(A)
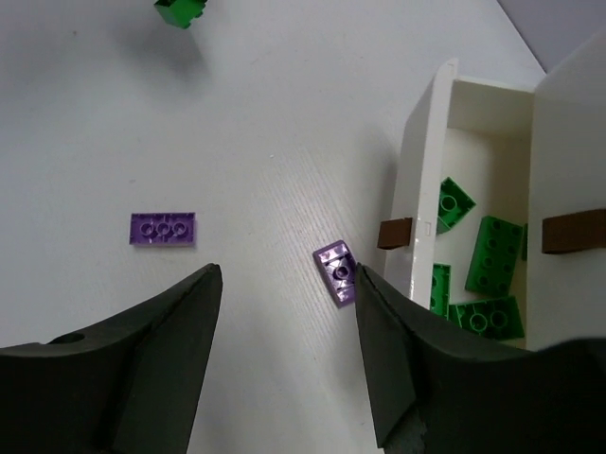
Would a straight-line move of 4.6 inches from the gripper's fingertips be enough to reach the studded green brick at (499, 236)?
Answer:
no
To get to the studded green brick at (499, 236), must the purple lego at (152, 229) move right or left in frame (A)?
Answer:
right
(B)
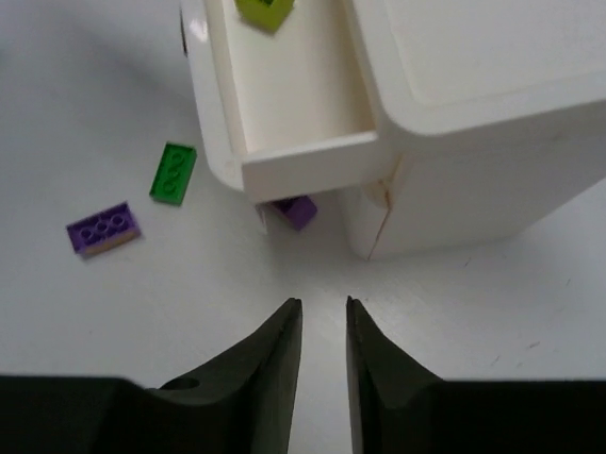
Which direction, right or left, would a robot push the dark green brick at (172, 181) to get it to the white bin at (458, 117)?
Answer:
right
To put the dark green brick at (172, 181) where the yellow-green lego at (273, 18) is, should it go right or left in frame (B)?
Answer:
right
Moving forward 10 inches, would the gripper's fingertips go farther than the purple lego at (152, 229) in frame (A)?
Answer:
yes
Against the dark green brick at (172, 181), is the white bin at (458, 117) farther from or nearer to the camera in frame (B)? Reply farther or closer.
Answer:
closer
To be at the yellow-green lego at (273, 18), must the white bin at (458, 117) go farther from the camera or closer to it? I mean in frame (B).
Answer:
farther
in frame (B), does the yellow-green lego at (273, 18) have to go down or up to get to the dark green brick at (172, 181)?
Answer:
down
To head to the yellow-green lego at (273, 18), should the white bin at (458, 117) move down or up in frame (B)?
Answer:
up
